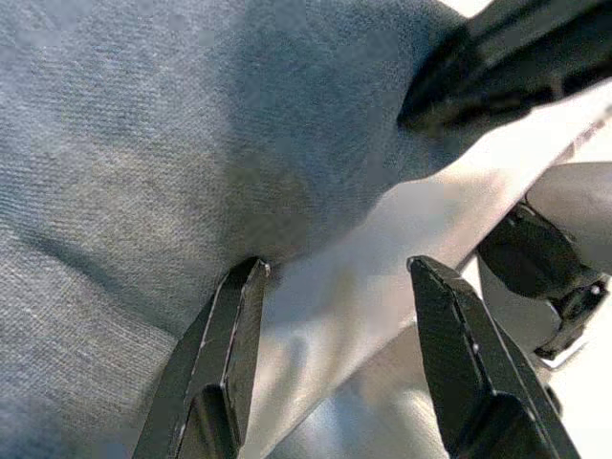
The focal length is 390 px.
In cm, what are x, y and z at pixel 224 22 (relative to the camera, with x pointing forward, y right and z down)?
(7.9, -1.7, -4.1)

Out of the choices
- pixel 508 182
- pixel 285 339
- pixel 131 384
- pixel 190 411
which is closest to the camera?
pixel 190 411

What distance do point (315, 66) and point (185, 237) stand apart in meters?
0.050

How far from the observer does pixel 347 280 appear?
0.163 m

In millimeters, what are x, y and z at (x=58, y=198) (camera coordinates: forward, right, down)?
(72, -47, -5)

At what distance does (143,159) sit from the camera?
0.250 ft

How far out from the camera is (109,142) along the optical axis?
0.072 metres

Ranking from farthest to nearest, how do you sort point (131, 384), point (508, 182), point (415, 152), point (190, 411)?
point (508, 182) → point (415, 152) → point (131, 384) → point (190, 411)

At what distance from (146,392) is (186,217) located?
4.1 centimetres

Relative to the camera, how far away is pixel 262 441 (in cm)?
16.1

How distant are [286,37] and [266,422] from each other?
0.144 m

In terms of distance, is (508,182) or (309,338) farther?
(508,182)

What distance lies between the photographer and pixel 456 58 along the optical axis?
100 millimetres

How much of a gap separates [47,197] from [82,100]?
1.9cm

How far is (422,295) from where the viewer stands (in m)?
0.099

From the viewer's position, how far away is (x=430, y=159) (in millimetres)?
118

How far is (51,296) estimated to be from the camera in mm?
79

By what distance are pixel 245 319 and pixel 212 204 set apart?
0.089 ft

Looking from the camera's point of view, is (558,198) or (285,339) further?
(558,198)

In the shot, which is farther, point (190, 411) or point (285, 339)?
point (285, 339)

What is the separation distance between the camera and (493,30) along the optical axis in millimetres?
96

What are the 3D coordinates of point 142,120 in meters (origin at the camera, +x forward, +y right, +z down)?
(0.074, -0.032, -0.020)

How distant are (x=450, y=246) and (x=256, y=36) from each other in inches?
6.40
